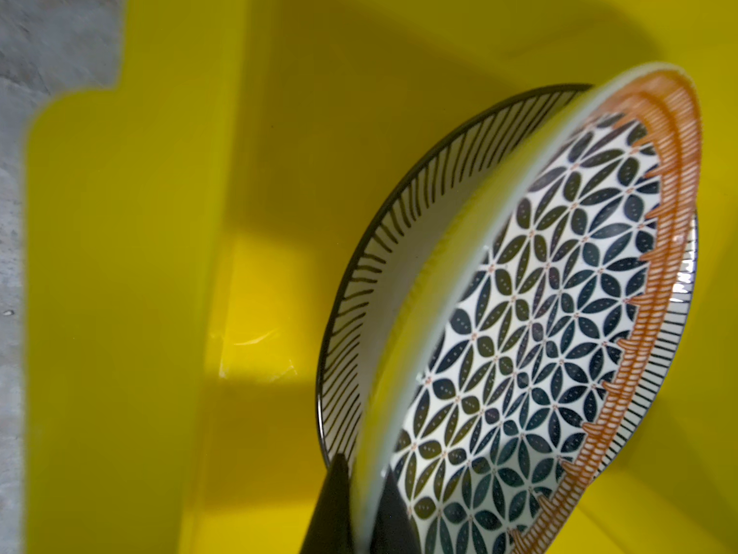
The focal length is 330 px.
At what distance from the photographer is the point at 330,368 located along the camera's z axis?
108 mm

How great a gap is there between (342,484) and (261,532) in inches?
4.32

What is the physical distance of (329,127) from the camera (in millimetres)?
128

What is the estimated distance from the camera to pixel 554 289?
0.16m

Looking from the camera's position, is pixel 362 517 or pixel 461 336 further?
pixel 461 336

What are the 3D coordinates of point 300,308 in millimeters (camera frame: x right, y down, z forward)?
(-30, 13, 142)

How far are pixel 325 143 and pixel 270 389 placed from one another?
0.10 m

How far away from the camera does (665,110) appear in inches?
4.77

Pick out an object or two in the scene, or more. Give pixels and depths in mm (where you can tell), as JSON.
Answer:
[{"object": "geometric plate", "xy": [540, 336], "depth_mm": 169}, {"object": "striped plate", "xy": [398, 245]}]

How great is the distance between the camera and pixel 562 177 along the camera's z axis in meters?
0.13

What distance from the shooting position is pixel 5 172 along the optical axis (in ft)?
0.33

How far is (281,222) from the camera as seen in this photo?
13.0cm

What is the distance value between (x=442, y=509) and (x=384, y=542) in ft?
0.35

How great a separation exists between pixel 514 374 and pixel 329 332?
0.11m

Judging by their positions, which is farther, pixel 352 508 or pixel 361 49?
pixel 361 49

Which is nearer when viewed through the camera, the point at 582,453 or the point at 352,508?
the point at 352,508

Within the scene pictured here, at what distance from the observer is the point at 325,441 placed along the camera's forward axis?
11.4 cm

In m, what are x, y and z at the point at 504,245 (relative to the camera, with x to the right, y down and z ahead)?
(0.052, -0.011, 0.129)
